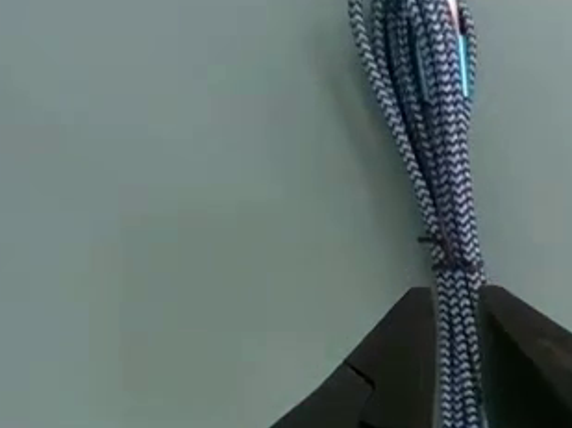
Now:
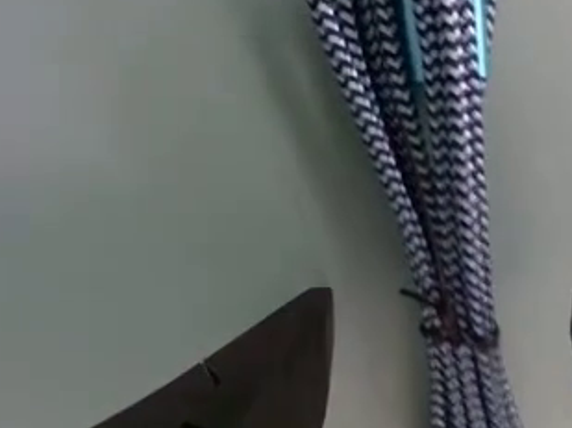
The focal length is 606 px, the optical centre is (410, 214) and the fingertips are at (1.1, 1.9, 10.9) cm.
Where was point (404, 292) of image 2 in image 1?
[420, 239]
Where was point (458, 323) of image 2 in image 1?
[454, 254]
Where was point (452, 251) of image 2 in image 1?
[448, 203]
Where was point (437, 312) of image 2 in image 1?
[441, 248]
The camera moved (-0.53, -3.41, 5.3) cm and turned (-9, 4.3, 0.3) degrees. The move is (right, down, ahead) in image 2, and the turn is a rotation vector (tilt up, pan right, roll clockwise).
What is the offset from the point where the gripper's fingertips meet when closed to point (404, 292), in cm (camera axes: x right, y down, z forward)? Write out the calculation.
In image 1: (420, 239)
Lens distortion: small
Without the rotation = (420, 239) rotated by (9, -4.3, -0.3) degrees = (374, 143)
Disparity in y = 143 - 292 = -149 px
Pixels from centre = 143 - 214 = -71 px
Depth = (focal length · move down - pixels from centre · move ahead) / disparity = (606 · (-3.41) - (-71) · 5.3) / (-149) = (-2066.46 - (-376.3)) / (-149) = -1690.16 / (-149) = 11.3 cm
Right of the camera = (x - centre x) · depth / focal length = (404 - 410) · 11.3 / 606 = -0.1 cm
Down from the camera = (y - centre y) · depth / focal length = (292 - 214) · 11.3 / 606 = 1.5 cm
From the fingertips = (right, down, depth) - fingertips = (-0.1, 1.5, 11.3) - (1.1, 1.9, 10.9) = (-1.2, -0.4, 0.4) cm
Between the fingers? yes
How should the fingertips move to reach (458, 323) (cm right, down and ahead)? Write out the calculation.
In image 1: (454, 254)
Lens distortion: small
Without the rotation = (454, 254) rotated by (9, -4.3, -0.3) degrees = (408, 158)
Disparity in y = 158 - 323 = -165 px
Pixels from centre = 158 - 214 = -56 px
Depth = (focal length · move down - pixels from centre · move ahead) / disparity = (606 · (-3.41) - (-56) · 5.3) / (-165) = (-2066.46 - (-296.8)) / (-165) = -1769.66 / (-165) = 10.7 cm
Right of the camera = (x - centre x) · depth / focal length = (458 - 410) · 10.7 / 606 = 0.8 cm
Down from the camera = (y - centre y) · depth / focal length = (323 - 214) · 10.7 / 606 = 1.9 cm
From the fingertips = (right, down, depth) - fingertips = (0.8, 1.9, 10.7) - (1.1, 1.9, 10.9) = (-0.3, 0.0, -0.2) cm
Between the fingers? yes
